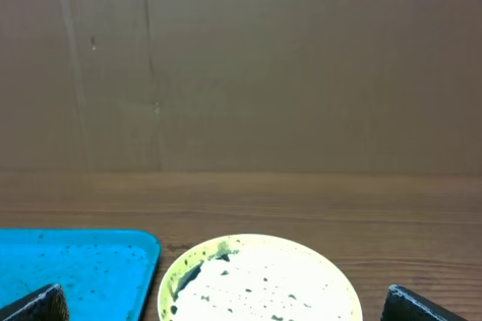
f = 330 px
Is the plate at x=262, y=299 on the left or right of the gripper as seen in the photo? It's right for the plate at x=262, y=299.
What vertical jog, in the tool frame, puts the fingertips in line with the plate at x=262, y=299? Shift 16.7 cm down.
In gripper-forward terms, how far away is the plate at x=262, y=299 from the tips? 17.4 cm or so.
